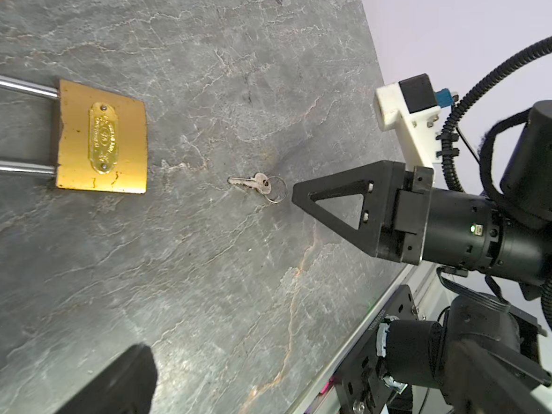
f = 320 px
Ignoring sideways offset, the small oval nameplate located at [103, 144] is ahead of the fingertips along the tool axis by 10.6 cm.
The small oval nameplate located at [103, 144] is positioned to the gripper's left.
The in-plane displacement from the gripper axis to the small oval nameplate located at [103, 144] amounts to 10.4 cm left and 2.7 cm up.
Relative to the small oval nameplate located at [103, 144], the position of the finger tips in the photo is lower.
